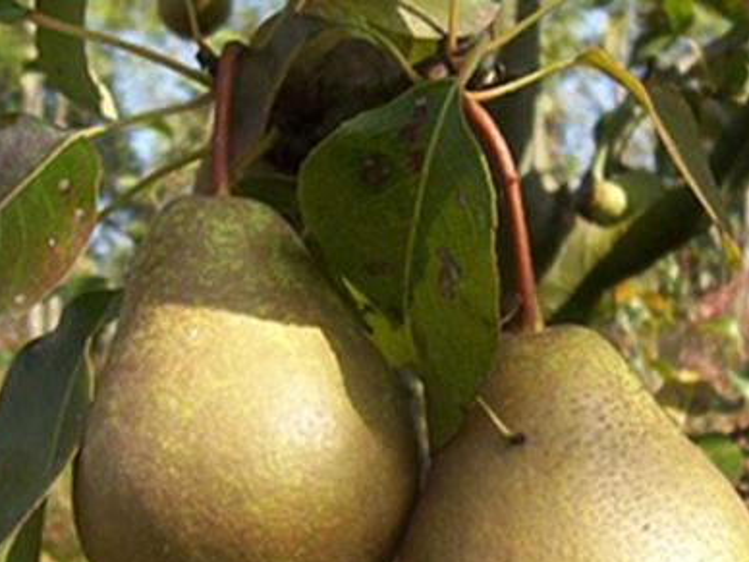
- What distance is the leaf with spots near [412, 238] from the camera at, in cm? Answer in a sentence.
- In this image, the depth of the leaf with spots near [412, 238] is roughly 42.5 centimeters.
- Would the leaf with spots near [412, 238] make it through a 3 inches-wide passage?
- yes
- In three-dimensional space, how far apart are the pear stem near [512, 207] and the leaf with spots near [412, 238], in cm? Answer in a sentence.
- As the crow flies, the pear stem near [512, 207] to the leaf with spots near [412, 238] is 3.5 centimeters.
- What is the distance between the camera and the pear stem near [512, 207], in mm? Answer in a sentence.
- The camera sees the pear stem near [512, 207] at a depth of 452 millimeters.
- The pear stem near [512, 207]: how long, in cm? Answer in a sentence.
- From one end to the other, the pear stem near [512, 207] is roughly 4.8 centimeters.
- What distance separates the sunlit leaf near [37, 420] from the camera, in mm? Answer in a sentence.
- The sunlit leaf near [37, 420] has a depth from the camera of 451 millimeters.
